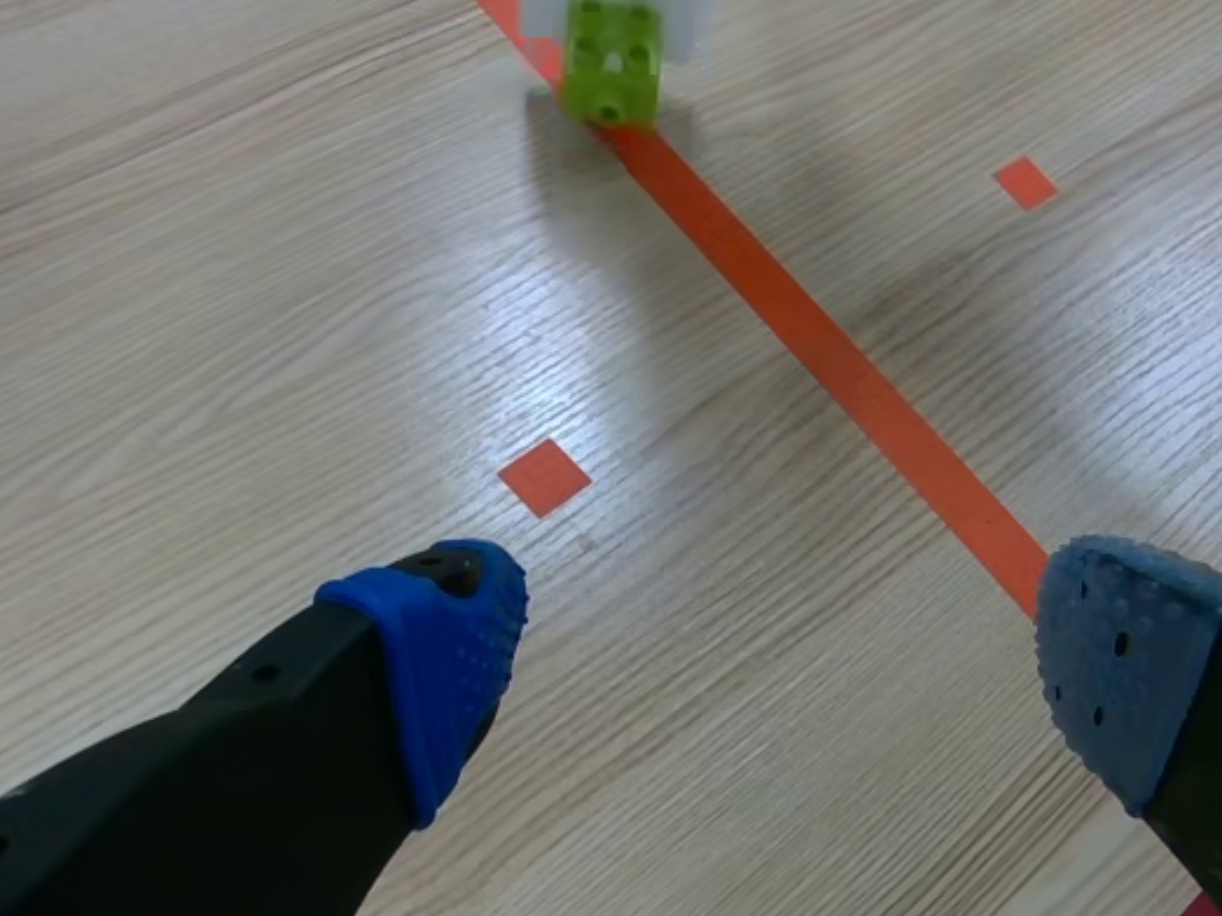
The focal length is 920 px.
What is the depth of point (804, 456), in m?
0.285
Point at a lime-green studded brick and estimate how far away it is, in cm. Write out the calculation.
Location: (611, 89)
Edges: (566, 59), (659, 66)
Apparent span = √((659 − 566)² + (66 − 59)²) = 93 px
Real span ≈ 3.0 cm
Depth = focal length × real span / apparent span = 920 × 3.0 / 93 = 29.7 cm
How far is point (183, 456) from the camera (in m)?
0.261
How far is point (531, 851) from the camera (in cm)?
23.6
